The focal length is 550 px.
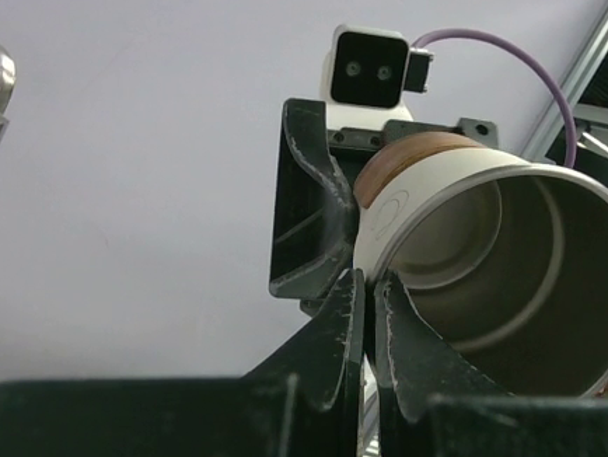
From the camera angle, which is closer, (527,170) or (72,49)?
(527,170)

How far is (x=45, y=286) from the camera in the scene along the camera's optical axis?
775 millimetres

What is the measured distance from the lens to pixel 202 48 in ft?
2.37

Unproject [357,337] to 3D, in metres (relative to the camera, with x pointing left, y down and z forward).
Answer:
(-0.010, 0.019, 0.098)

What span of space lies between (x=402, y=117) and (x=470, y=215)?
13.4 cm

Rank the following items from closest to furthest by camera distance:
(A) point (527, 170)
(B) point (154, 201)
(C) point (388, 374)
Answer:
1. (C) point (388, 374)
2. (A) point (527, 170)
3. (B) point (154, 201)

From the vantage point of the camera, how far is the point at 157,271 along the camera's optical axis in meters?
0.80

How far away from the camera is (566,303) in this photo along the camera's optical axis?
0.536 feet

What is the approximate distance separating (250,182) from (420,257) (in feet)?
1.97

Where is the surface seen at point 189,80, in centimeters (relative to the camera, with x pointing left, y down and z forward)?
(14.8, -19.4, 73.1)

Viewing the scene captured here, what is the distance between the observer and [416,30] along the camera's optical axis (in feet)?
2.51

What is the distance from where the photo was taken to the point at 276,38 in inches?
28.94

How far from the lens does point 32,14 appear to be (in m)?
0.68

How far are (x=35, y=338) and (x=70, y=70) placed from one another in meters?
0.36

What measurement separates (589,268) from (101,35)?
683 mm

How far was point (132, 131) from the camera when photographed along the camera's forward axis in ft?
2.42

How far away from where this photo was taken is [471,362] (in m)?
0.18

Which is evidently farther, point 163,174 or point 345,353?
point 163,174

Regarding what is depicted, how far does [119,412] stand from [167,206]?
762mm

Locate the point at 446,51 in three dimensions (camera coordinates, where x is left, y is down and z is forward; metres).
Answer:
(-0.211, -0.263, 0.786)

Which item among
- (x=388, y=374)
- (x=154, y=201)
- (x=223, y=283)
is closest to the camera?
(x=388, y=374)

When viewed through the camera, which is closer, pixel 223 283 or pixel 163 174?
pixel 163 174

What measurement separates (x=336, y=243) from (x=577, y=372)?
0.09m
